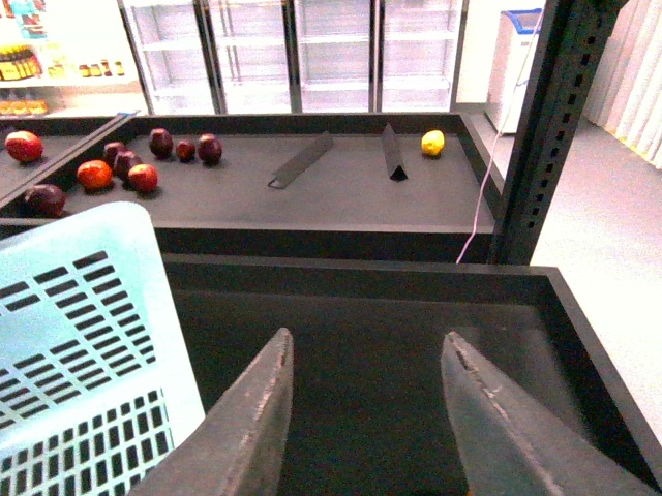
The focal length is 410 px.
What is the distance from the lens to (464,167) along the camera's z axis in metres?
1.173

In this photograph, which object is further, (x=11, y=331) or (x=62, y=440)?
(x=62, y=440)

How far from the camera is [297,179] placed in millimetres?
1154

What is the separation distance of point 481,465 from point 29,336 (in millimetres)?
389

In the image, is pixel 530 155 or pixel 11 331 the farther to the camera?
pixel 530 155

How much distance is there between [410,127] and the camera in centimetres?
139.5

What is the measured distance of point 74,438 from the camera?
0.389 metres

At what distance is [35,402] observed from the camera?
382mm

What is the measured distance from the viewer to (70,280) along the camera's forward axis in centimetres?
34.1

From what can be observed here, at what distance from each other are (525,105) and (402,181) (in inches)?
20.22

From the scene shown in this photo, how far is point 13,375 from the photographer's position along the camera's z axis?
0.357 metres

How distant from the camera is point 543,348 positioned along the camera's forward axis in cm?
66.0

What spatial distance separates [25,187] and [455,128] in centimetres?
127.0

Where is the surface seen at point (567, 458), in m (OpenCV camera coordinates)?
(0.036, 0.031, 0.061)

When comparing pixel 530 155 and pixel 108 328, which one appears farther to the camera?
pixel 530 155

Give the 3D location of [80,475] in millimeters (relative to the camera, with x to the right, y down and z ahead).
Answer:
(-227, 202, 369)

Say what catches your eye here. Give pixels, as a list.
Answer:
- dark shelf [372, 300]

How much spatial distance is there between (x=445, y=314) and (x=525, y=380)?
0.169m
